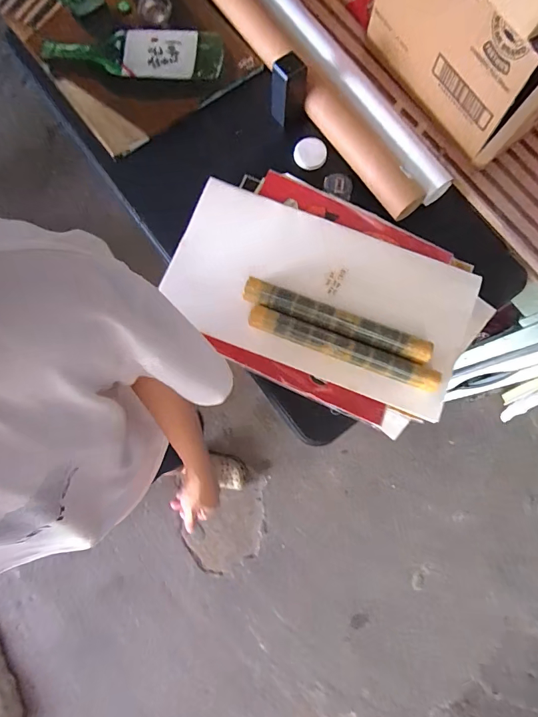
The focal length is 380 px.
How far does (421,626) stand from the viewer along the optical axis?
133.1 cm

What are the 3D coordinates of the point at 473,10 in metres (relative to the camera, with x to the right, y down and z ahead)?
(0.331, -0.562, 0.615)

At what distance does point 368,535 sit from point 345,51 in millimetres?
1473

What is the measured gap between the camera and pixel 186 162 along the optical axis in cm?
85.2

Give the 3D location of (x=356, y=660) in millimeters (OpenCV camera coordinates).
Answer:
(299, 1032, 1299)

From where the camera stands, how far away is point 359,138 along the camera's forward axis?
81.4 cm

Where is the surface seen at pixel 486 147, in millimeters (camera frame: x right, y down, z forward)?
(434, -422, 761)

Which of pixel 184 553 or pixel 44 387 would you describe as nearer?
pixel 44 387

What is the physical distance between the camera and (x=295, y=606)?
1365 mm

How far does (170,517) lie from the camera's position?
1.401 meters

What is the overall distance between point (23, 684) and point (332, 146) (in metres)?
1.924

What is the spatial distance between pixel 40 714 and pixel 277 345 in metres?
1.544

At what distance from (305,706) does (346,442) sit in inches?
34.90

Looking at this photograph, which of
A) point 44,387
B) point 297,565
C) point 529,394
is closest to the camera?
point 44,387

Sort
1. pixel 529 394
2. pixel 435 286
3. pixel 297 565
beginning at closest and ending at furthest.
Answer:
pixel 435 286
pixel 529 394
pixel 297 565

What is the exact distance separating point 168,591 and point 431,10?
1769 mm

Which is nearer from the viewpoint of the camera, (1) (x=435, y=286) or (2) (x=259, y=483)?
(1) (x=435, y=286)

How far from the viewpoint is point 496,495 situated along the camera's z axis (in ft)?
4.621

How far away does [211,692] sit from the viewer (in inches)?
52.08

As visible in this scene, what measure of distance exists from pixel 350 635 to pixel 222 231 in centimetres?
138.6

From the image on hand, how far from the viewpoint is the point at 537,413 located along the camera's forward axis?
145.5cm

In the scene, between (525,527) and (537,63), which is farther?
(525,527)

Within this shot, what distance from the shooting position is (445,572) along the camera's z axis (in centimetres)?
136.3
